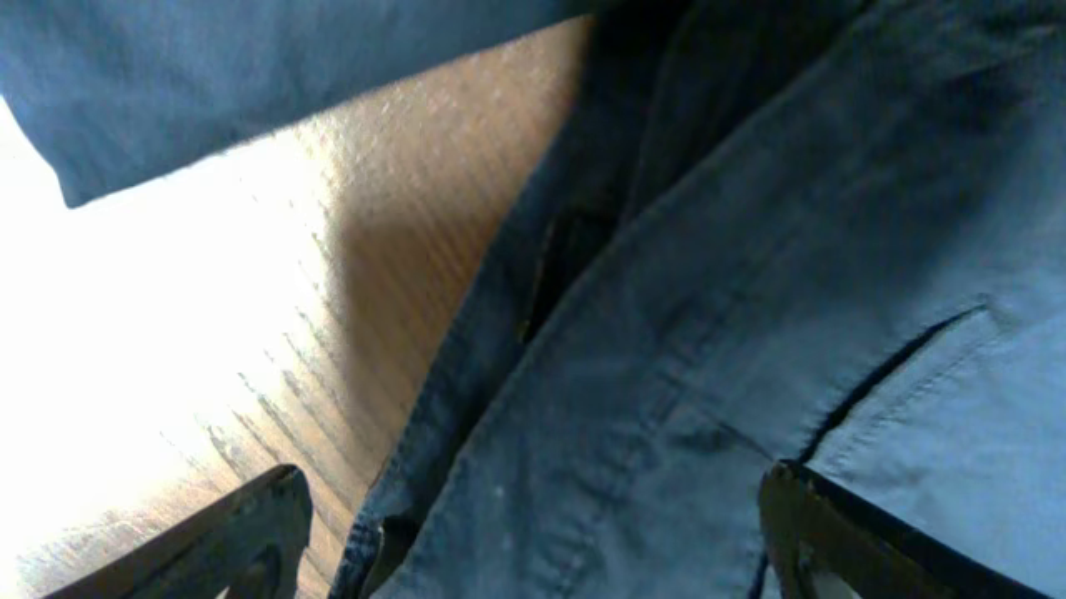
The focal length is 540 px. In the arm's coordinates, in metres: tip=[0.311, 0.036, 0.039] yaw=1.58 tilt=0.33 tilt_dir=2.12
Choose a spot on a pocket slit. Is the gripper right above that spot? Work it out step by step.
Pocket slit: at (883, 376)
Going straight down, the gripper lands at: (480, 379)
Error right in the image ≈ 0.132 m
Error up in the image ≈ -0.013 m
Image right, in the arm's axes = (cos(yaw), sin(yaw)) = (cos(1.58), sin(1.58)) = (-0.009, 1.000)
Image up, in the arm's axes = (-sin(yaw), cos(yaw)) = (-1.000, -0.009)
Move = error right * image right + error up * image up = 0.132 * (-0.009, 1.000) + (-0.013) * (-1.000, -0.009) = (0.012, 0.132) m
Target = tip + move = (0.311, 0.036) + (0.012, 0.132) = (0.323, 0.168) m
Length of the move = sqrt(0.012^2 + 0.132^2) = 0.133 m
Lined up (within 0.02 m)? 0.133 >= 0.02, so no
